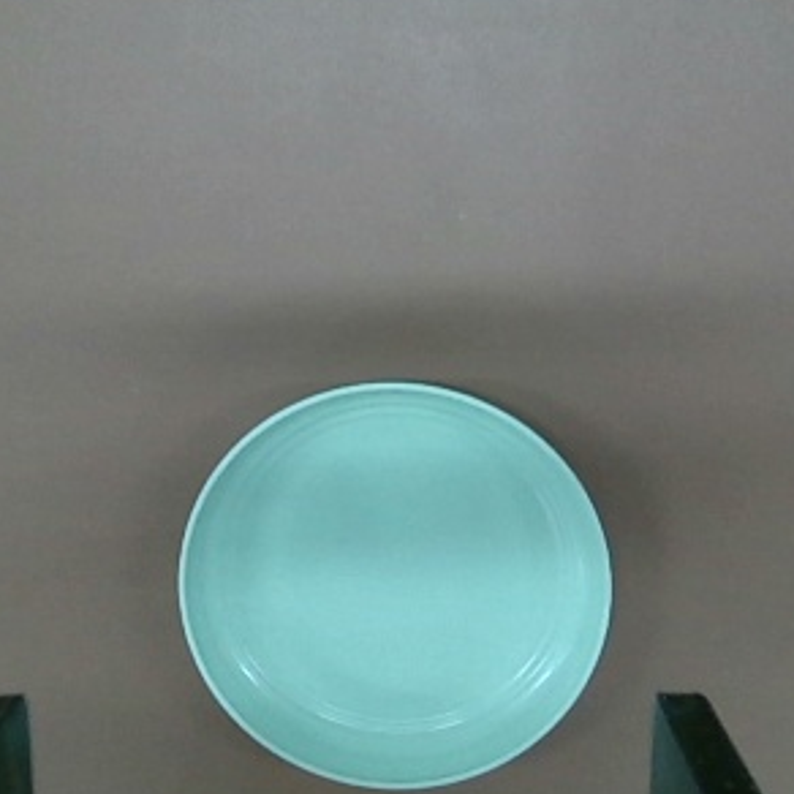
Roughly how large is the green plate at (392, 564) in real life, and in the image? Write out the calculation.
True span ≈ 19.7 cm
Edge pixels: (180, 585), (610, 585)
Apparent span = 610 − 180 = 430 px
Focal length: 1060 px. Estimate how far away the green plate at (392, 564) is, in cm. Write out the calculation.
Distance = focal length × true span ÷ apparent span = 1060 × 19.7 ÷ 430 = 48.6 cm
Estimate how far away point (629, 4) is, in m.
0.46
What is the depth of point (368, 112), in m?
0.47
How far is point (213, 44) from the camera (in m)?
0.47
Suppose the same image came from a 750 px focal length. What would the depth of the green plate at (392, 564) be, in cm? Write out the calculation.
Distance = focal length × true span ÷ apparent span = 750 × 19.7 ÷ 430 = 34.4 cm
